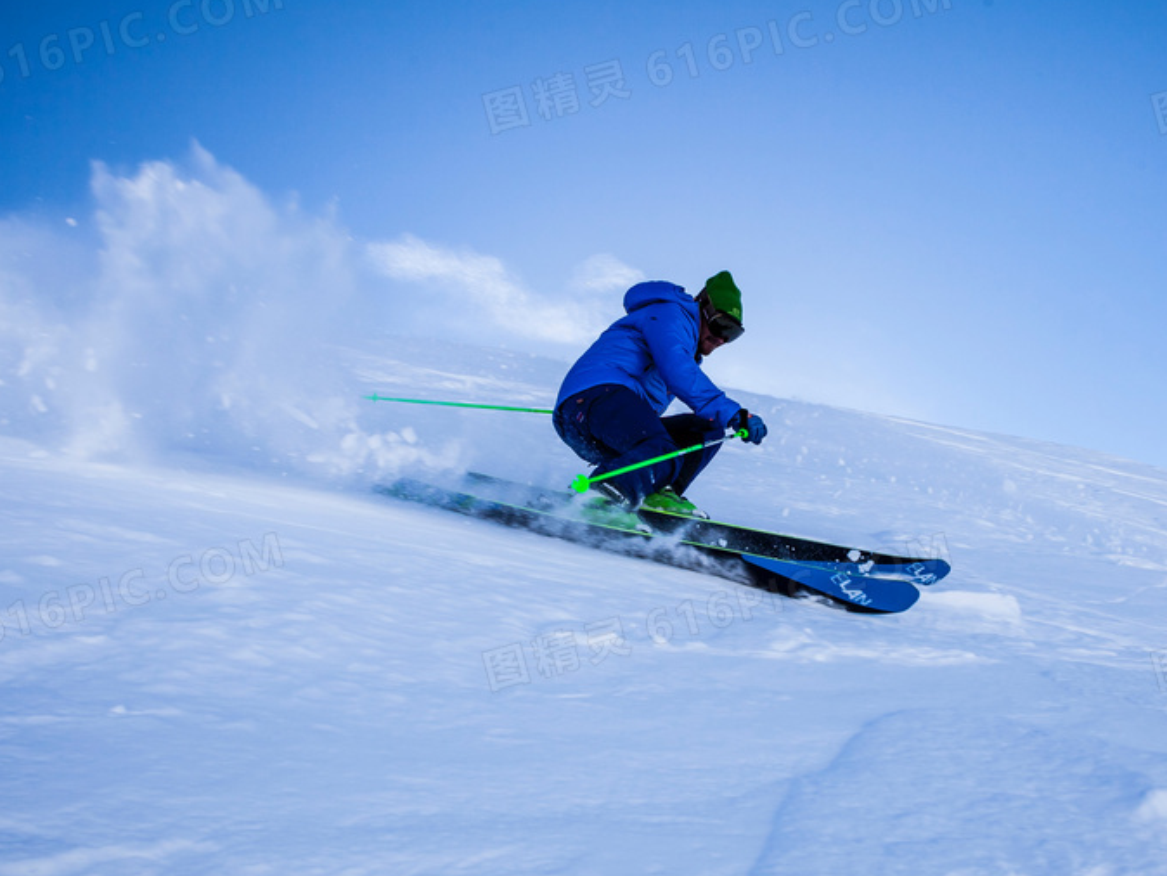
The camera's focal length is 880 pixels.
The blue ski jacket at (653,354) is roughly 0.50 m across.
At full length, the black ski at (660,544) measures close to 1.59 m.
